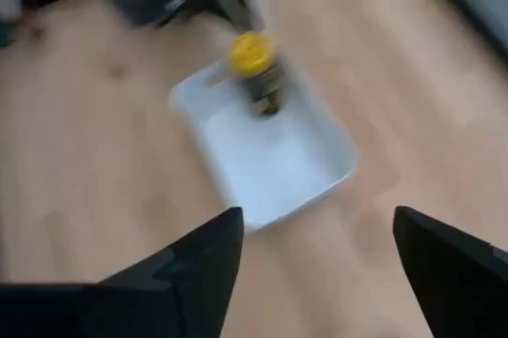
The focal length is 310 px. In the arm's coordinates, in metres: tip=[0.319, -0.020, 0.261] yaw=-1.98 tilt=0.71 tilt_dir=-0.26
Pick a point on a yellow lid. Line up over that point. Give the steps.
Yellow lid: at (251, 52)
Going straight down, the gripper lands at: (329, 257)
Gap right in the image ≈ -0.071 m
Gap up in the image ≈ 0.200 m
Image right, in the arm's axes = (cos(yaw), sin(yaw)) = (cos(-1.98), sin(-1.98)) = (-0.398, -0.917)
Image up, in the arm's axes = (-sin(yaw), cos(yaw)) = (0.917, -0.398)
Move = gap right · image right + gap up · image up = -0.071 · (-0.398, -0.917) + 0.200 · (0.917, -0.398) = (0.212, -0.014) m
New position = tip + move = (0.319, -0.020) + (0.212, -0.014) = (0.531, -0.034) m
Distance to move = √(0.212² + (-0.014)²) = 0.212 m
Lined up before moving (within 0.02 m)? 0.212 ≥ 0.02, so no
